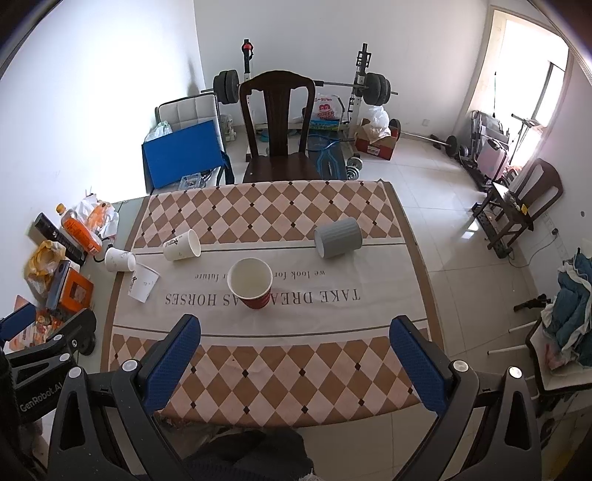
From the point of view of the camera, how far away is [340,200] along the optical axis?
690 millimetres

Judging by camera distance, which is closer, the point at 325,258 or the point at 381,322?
the point at 381,322

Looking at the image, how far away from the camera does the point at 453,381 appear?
60 millimetres

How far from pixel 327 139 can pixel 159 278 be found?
179.1 centimetres

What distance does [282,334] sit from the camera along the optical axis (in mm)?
477

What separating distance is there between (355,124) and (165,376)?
243.8 cm

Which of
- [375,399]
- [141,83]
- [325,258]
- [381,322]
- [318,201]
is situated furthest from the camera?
[141,83]

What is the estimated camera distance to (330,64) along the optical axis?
1.601 metres

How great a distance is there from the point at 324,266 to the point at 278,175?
2.768 ft

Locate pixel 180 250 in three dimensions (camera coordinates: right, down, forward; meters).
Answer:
(-0.289, -0.003, 0.527)

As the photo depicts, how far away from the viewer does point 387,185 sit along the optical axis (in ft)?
2.422

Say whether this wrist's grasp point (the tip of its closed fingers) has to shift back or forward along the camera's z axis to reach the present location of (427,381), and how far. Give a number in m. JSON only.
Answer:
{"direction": "back", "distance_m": 0.060}

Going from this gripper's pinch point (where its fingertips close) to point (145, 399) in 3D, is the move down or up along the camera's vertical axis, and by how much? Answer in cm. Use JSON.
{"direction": "down", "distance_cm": 1.7}

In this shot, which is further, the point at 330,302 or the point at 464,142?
the point at 464,142

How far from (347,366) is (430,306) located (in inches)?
10.69

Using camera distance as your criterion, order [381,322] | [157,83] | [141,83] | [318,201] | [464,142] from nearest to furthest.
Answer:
1. [381,322]
2. [318,201]
3. [141,83]
4. [157,83]
5. [464,142]

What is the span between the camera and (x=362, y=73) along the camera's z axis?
1.476m

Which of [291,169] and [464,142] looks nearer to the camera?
[291,169]

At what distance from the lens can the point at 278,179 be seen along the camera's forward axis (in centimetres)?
122.7

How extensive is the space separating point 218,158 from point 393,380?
1.310 metres

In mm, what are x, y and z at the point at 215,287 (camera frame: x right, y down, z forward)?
(-192, 88, 532)

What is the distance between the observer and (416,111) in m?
2.012

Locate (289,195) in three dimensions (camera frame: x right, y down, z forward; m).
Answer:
(-0.013, -0.174, 0.695)

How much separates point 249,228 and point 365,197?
378mm

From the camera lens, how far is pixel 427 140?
231.6 cm

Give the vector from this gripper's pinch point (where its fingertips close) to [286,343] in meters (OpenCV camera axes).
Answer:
(-0.017, 0.163, 0.337)

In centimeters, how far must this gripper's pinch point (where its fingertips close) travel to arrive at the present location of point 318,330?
38.4
